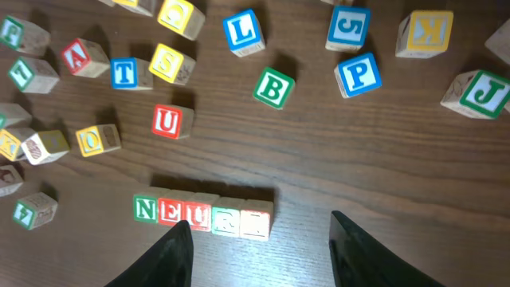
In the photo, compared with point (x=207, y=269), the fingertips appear higher.
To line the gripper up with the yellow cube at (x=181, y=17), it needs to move 7.0 centimetres left.
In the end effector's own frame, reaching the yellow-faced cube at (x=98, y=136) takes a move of 17.0 centimetres left, 4.1 centimetres down and 18.6 centimetres forward.
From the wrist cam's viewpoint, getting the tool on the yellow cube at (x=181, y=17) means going up.
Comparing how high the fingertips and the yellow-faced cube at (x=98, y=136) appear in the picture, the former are lower.
